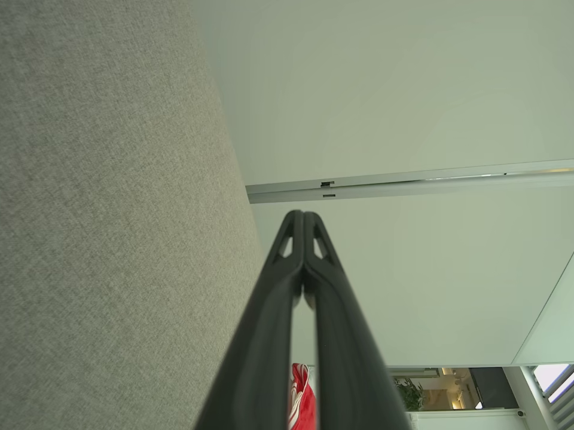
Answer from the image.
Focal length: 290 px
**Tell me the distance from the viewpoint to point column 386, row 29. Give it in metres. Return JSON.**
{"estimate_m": 0.513}

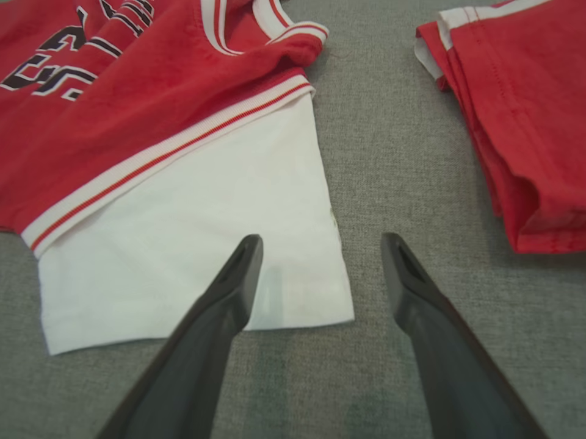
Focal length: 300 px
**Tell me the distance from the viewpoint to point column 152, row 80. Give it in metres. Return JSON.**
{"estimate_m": 0.172}

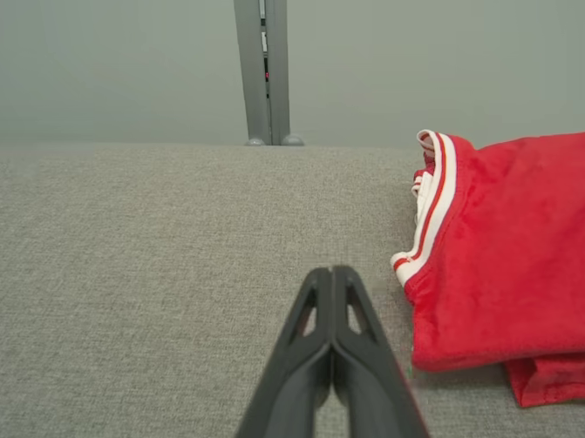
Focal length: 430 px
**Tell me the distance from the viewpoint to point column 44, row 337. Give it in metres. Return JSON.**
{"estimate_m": 0.227}

